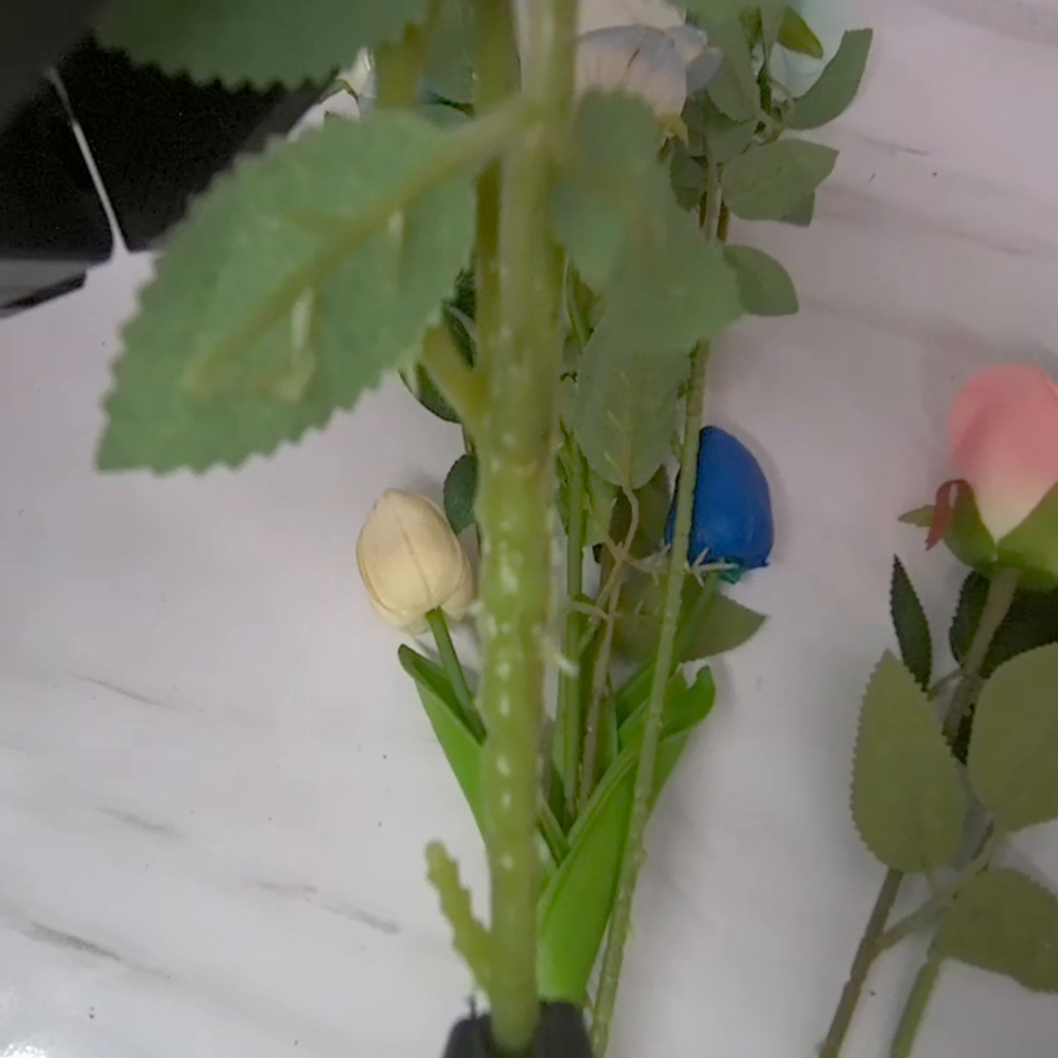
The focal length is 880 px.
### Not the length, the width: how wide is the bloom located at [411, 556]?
Around 3.1cm across.

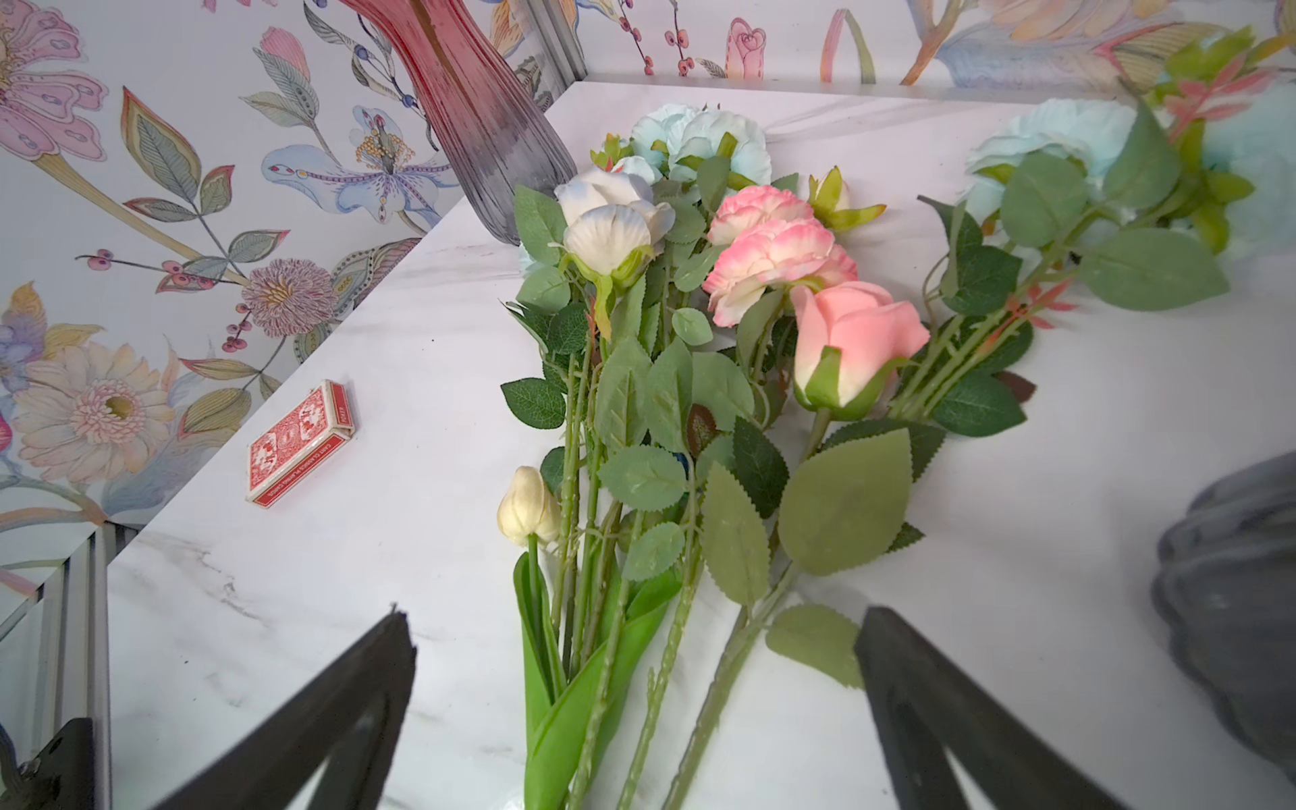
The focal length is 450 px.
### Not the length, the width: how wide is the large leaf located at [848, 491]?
Around 5.6cm across.

